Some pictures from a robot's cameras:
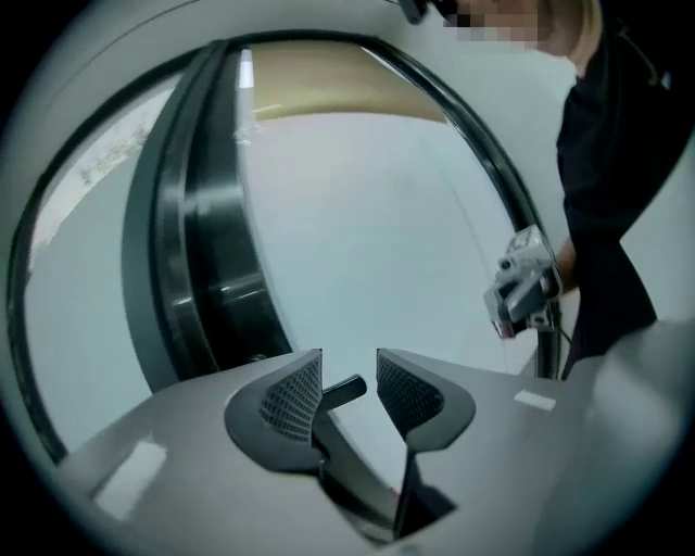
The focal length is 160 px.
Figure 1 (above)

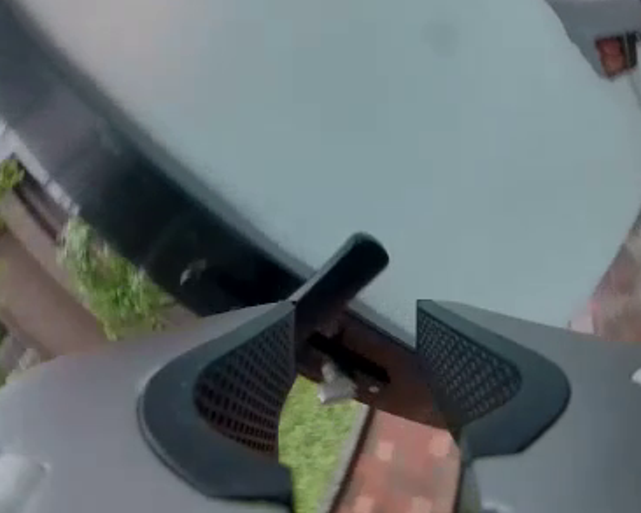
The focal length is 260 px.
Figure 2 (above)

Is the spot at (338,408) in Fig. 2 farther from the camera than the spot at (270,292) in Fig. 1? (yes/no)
Yes
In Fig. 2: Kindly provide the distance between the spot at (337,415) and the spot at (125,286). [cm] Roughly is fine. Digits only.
213
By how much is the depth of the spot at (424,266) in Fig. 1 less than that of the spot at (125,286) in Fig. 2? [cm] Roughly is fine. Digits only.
204
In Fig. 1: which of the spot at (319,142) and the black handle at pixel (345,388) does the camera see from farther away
spot at (319,142)
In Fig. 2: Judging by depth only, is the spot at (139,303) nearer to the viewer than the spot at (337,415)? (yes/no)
No
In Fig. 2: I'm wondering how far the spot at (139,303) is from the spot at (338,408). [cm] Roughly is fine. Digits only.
200
